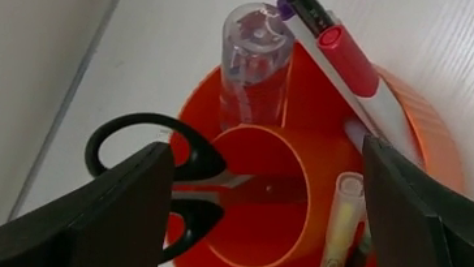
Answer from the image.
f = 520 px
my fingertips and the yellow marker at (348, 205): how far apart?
2.9 in.
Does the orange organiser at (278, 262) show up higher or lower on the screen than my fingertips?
Lower.
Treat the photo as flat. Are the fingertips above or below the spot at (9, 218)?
Above.
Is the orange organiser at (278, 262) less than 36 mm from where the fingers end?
No.
